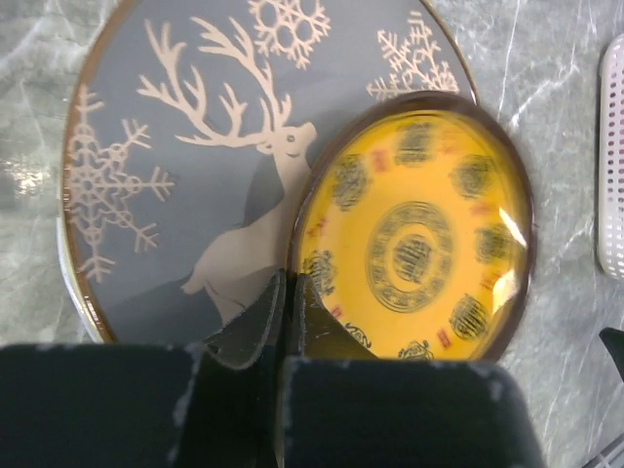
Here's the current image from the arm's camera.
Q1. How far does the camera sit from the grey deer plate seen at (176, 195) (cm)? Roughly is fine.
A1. around 13 cm

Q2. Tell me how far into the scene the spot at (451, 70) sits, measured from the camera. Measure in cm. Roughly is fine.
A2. around 20 cm

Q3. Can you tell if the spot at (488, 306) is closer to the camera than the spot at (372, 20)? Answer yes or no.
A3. no

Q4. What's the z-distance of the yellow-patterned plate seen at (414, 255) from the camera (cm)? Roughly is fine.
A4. around 19 cm

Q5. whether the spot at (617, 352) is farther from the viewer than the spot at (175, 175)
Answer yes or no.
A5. yes

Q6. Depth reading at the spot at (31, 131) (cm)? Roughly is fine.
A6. around 16 cm

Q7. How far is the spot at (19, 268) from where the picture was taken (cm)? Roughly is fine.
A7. around 16 cm

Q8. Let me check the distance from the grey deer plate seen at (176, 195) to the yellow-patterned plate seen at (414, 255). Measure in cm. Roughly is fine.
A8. around 11 cm

